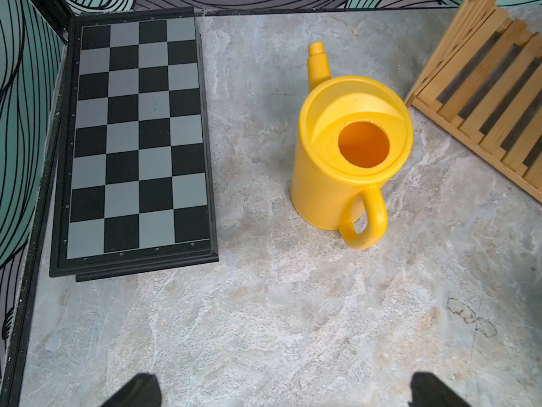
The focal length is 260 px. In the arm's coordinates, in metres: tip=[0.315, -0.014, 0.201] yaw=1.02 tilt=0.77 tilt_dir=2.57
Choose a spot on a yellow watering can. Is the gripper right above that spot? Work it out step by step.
Yellow watering can: at (355, 142)
Where the gripper would land: (281, 345)
Gap right in the image ~ 0.065 m
Gap up in the image ~ 0.162 m
Image right, in the arm's axes = (cos(yaw), sin(yaw)) = (cos(1.02), sin(1.02)) = (0.523, 0.852)
Image up, in the arm's axes = (-sin(yaw), cos(yaw)) = (-0.852, 0.523)
Move = gap right * image right + gap up * image up = 0.065 * (0.523, 0.852) + 0.162 * (-0.852, 0.523) = (-0.104, 0.140) m
Goal = tip + move = (0.315, -0.014) + (-0.104, 0.140) = (0.211, 0.126) m
Distance to move = sqrt((-0.104)**2 + 0.140**2) = 0.174 m
Lined up (within 0.02 m)? 0.174 >= 0.02, so no
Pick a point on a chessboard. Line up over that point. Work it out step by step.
Chessboard: at (133, 192)
Where the gripper would land: (281, 345)
Gap right in the image ~ -0.157 m
Gap up in the image ~ 0.147 m
Image right, in the arm's axes = (cos(yaw), sin(yaw)) = (cos(1.02), sin(1.02)) = (0.523, 0.852)
Image up, in the arm's axes = (-sin(yaw), cos(yaw)) = (-0.852, 0.523)
Move = gap right * image right + gap up * image up = -0.157 * (0.523, 0.852) + 0.147 * (-0.852, 0.523) = (-0.207, -0.057) m
Goal = tip + move = (0.315, -0.014) + (-0.207, -0.057) = (0.108, -0.071) m
Distance to move = sqrt((-0.207)**2 + (-0.057)**2) = 0.215 m
Lined up before the move (within 0.02 m)? 0.215 >= 0.02, so no
